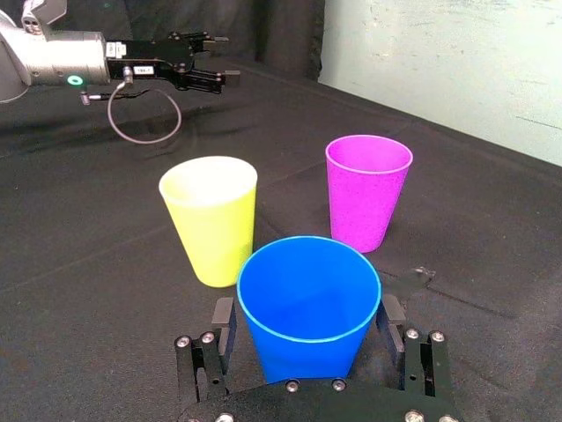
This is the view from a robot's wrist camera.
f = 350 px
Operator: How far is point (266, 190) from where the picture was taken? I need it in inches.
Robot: 14.6 inches
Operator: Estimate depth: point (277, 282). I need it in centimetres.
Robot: 18.7 centimetres
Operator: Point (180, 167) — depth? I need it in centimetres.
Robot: 24.2 centimetres
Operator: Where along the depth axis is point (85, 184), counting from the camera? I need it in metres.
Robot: 0.385 metres
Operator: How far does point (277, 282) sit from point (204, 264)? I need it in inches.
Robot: 3.0 inches
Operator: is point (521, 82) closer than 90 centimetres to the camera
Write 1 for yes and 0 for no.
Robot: 1
